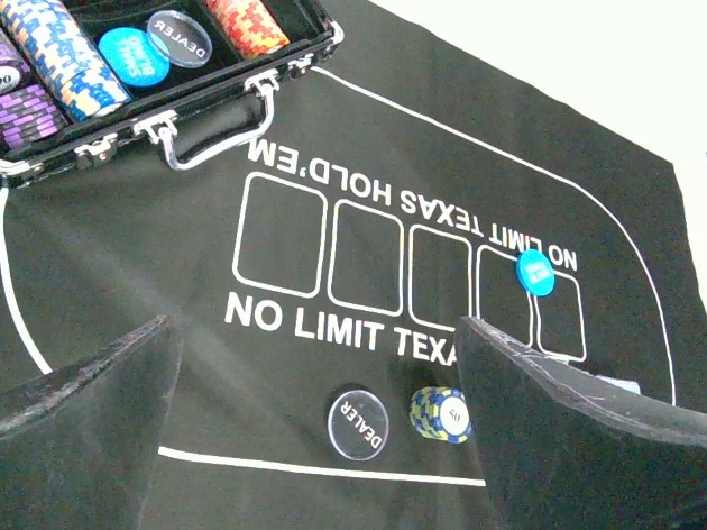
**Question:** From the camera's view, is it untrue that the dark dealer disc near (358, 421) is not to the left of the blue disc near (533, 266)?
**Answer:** Yes.

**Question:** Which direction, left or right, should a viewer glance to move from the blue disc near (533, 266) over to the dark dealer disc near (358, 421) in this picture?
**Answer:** Left.

